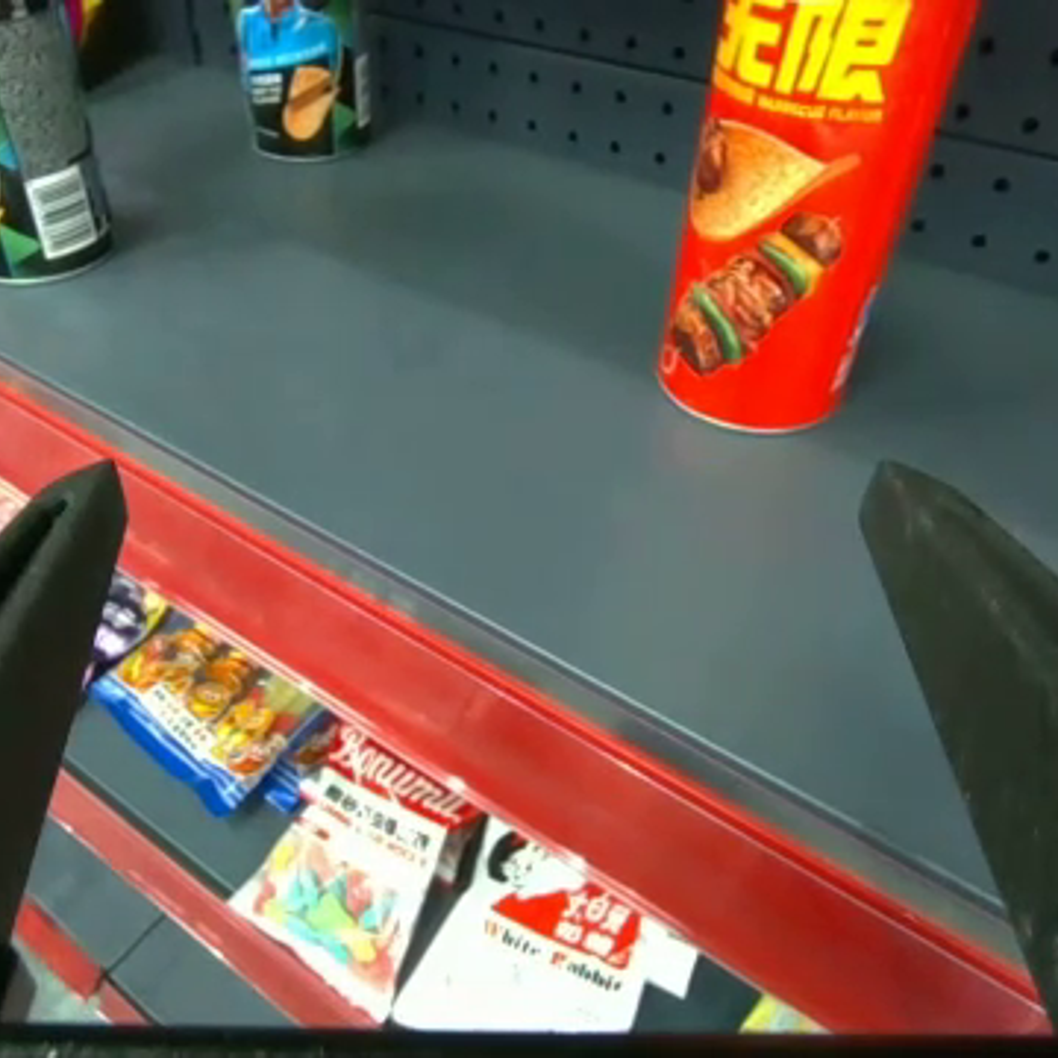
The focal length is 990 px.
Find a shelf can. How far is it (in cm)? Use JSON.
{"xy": [330, 63], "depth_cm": 47.9}
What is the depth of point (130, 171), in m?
0.501
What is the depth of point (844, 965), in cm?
22.7
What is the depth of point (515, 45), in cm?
50.0
